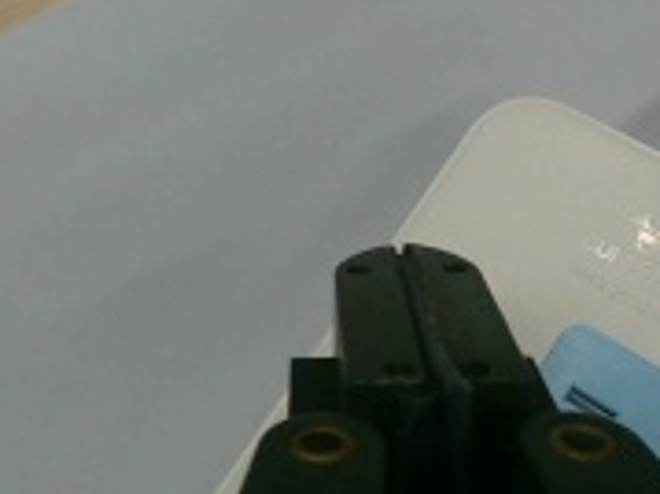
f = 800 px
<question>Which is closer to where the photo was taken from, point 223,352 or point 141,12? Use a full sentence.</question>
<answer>The nearer to the camera, of point 223,352 and point 141,12, is point 223,352.</answer>
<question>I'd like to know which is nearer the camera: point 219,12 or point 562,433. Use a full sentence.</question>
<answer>Checking point 219,12 against point 562,433, the one with less depth is point 562,433.</answer>
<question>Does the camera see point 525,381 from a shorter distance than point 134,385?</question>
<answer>yes</answer>
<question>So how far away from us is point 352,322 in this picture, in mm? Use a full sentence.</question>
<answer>The scene depth at point 352,322 is 90 mm.</answer>
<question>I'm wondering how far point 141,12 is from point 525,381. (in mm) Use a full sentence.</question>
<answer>The straight-line distance between point 525,381 and point 141,12 is 152 mm.</answer>
